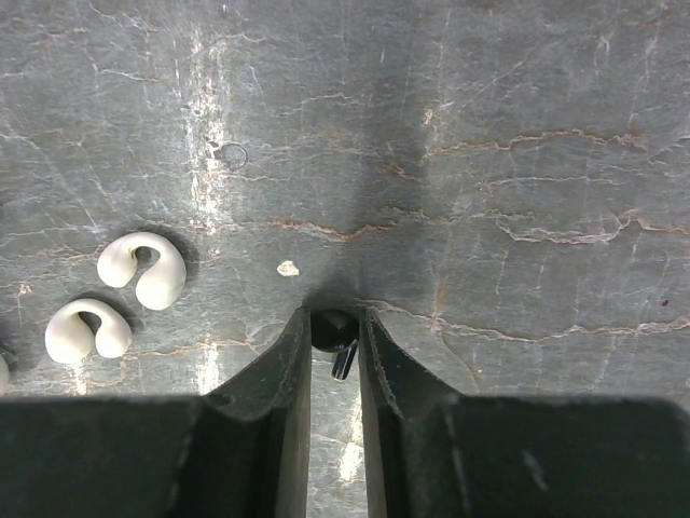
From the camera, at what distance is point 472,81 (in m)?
0.116

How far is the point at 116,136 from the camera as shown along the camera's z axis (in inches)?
4.99

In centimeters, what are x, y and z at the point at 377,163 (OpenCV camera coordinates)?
(1.1, -2.9, 12.7)

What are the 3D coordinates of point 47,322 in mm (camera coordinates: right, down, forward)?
(-112, 24, 158)

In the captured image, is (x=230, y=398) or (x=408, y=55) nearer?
(x=230, y=398)

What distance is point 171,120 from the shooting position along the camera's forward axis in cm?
12.4

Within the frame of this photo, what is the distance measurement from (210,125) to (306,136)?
29 mm

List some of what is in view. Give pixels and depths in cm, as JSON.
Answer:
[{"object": "black earbud", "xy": [335, 331], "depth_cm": 14.9}]

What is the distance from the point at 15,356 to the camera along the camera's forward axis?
16.6cm

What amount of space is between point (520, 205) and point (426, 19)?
0.199 ft

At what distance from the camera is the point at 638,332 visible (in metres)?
0.150

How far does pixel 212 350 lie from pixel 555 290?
0.126m

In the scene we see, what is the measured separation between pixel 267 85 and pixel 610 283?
128 millimetres

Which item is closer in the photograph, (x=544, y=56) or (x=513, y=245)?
(x=544, y=56)

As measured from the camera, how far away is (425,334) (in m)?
0.154

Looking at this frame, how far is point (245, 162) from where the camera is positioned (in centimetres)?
12.9

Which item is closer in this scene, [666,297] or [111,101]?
[111,101]

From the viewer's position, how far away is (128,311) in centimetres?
15.5
